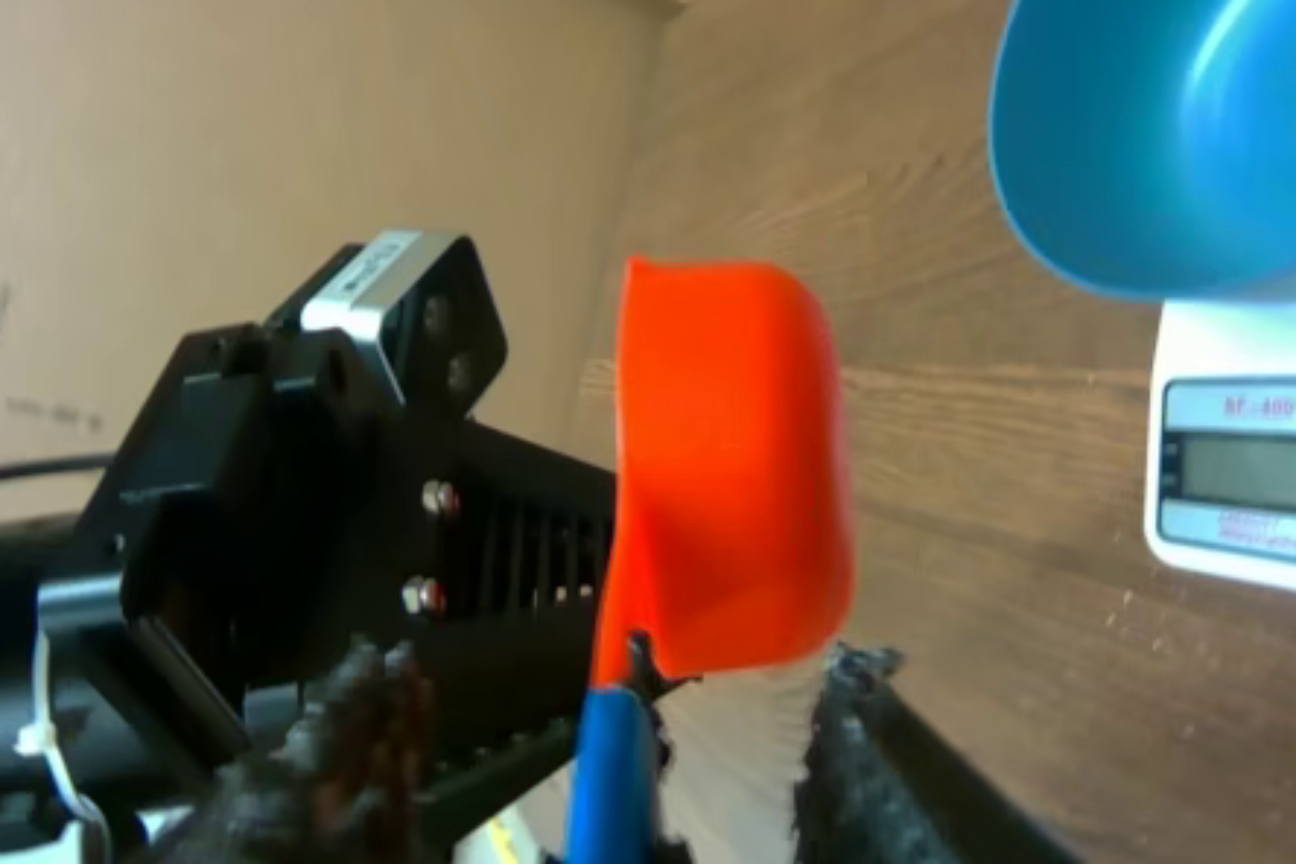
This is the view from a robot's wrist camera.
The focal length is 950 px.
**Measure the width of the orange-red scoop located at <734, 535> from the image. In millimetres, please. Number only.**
28

